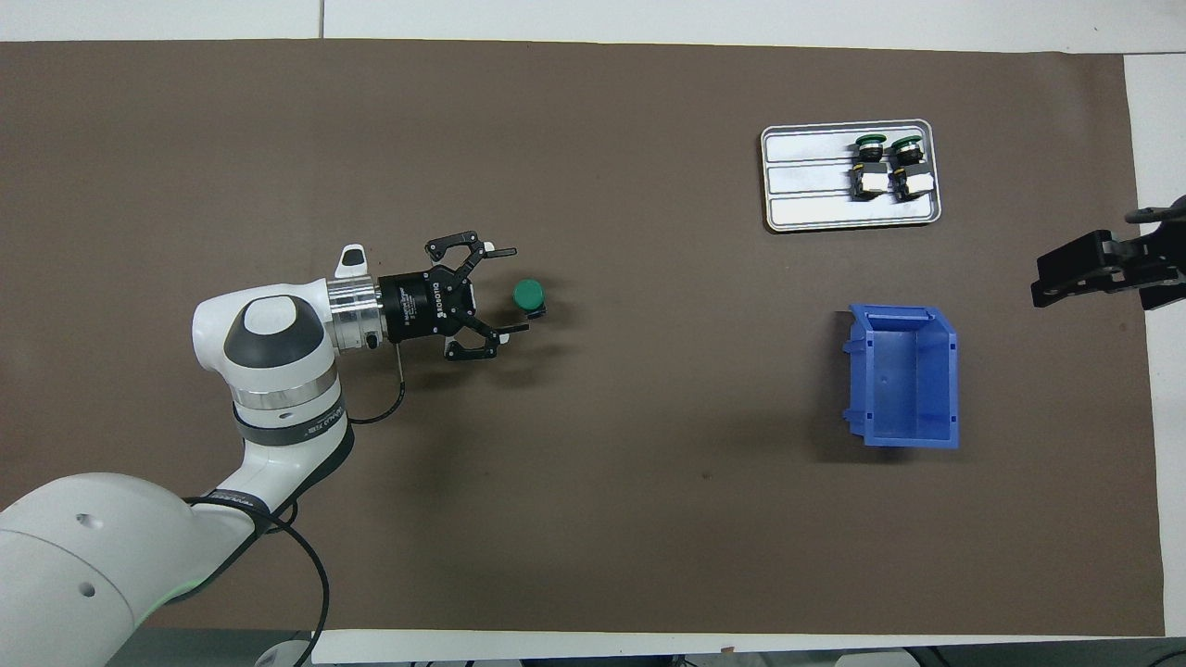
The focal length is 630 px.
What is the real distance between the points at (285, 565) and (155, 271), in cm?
42.9
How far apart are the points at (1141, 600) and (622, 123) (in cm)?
92.6
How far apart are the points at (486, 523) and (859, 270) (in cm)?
60.1
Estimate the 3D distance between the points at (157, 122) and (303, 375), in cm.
55.7
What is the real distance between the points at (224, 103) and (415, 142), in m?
0.271
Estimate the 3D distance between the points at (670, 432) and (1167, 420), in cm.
66.1
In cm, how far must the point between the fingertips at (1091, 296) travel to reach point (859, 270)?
33.9
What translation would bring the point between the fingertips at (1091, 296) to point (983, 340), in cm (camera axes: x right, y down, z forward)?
11.0, 4.0, 32.4
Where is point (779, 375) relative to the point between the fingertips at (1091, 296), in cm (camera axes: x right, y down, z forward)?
-16.4, 8.7, 32.1
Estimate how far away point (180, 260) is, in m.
0.853
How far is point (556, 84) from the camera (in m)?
0.884
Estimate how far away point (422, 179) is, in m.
0.876
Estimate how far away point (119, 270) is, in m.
0.855
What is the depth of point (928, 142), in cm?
87.9
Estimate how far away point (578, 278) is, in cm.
85.7
